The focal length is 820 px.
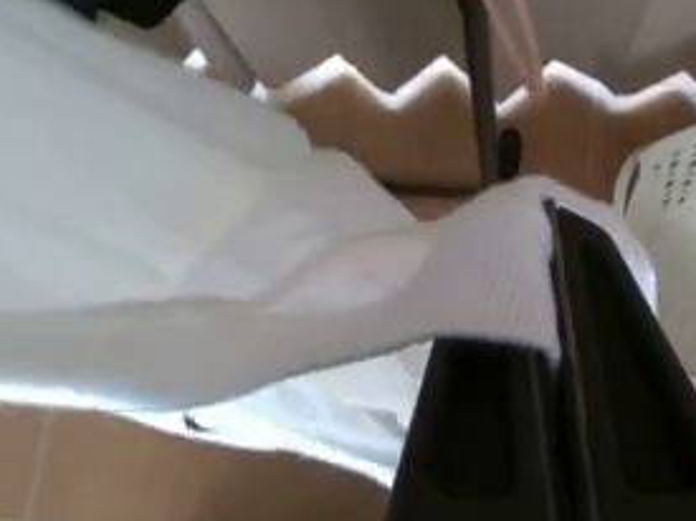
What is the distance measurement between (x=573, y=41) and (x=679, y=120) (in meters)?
0.237

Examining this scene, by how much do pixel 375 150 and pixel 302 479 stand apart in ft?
1.828

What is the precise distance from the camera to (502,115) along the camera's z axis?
1.398 metres

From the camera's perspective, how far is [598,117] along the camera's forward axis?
1.374 meters

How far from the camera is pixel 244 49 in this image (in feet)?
4.334

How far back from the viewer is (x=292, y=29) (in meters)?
1.315

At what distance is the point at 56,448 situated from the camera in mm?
1401

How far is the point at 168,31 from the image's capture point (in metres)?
1.342

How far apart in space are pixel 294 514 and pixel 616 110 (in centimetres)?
84.9

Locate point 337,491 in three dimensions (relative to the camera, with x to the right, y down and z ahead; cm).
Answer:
(-1.1, 36.0, 129.7)

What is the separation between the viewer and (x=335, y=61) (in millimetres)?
1489

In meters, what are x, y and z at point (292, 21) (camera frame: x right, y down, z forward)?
(-0.079, -0.365, 1.294)

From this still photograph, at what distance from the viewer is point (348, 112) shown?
146.3 cm

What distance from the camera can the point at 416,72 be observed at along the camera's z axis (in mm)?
1414

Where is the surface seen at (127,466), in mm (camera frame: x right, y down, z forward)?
(-341, 327, 1371)
